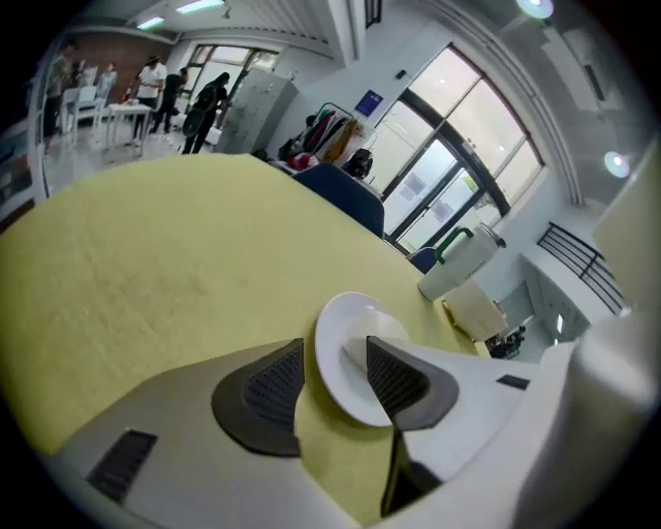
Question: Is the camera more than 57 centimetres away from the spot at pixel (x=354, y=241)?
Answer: No.

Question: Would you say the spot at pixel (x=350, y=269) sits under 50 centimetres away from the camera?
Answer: Yes.

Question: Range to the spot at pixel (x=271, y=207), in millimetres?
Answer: 259 millimetres.

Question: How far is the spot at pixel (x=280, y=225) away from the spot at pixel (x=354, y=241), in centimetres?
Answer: 18.4 centimetres.

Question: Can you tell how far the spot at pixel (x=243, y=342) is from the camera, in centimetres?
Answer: 10.2 centimetres.

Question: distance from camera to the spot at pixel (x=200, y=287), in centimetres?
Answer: 10.8 centimetres.

